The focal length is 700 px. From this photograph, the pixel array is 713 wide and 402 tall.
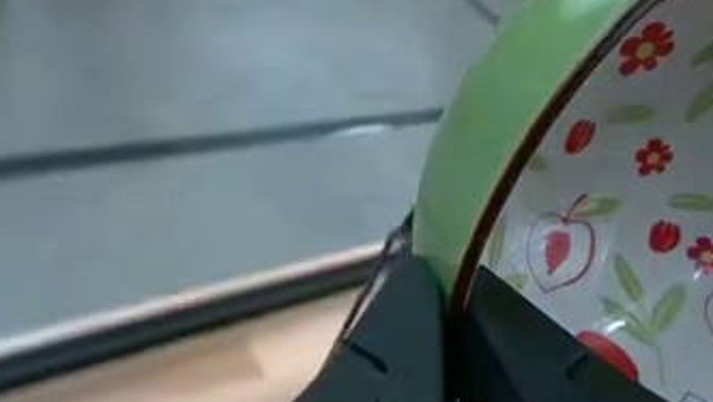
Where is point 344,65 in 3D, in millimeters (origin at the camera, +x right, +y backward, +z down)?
(-42, -2648, -519)

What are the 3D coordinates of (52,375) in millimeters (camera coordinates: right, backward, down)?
(-206, -486, 118)

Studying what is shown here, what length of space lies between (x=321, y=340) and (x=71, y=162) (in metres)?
1.403

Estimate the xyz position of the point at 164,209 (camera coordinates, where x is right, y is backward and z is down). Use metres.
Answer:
(-0.485, -1.794, 0.020)

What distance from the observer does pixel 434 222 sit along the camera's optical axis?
3.95 inches

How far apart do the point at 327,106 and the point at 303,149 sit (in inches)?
11.03

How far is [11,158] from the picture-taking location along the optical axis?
173.7 centimetres

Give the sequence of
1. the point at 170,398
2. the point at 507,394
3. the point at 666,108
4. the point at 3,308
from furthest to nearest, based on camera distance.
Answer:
1. the point at 3,308
2. the point at 170,398
3. the point at 666,108
4. the point at 507,394

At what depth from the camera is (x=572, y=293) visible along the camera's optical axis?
15.4 cm

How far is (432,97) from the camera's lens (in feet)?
8.860

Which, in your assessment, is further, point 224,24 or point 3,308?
point 224,24

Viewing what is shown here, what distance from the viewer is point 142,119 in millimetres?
2022

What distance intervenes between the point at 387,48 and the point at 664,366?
2.800 m

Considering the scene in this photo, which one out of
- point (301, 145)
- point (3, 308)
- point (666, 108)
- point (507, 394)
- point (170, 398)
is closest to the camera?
point (507, 394)

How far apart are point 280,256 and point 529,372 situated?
69.29 inches

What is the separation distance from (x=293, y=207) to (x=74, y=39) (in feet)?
2.965

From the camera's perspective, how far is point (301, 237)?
188.8 centimetres

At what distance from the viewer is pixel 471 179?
94 millimetres

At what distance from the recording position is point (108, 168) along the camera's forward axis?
5.998 feet

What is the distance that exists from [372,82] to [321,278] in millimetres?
2054

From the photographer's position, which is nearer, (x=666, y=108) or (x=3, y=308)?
(x=666, y=108)

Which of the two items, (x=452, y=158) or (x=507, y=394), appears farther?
(x=452, y=158)

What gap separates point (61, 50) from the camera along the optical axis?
2121 mm
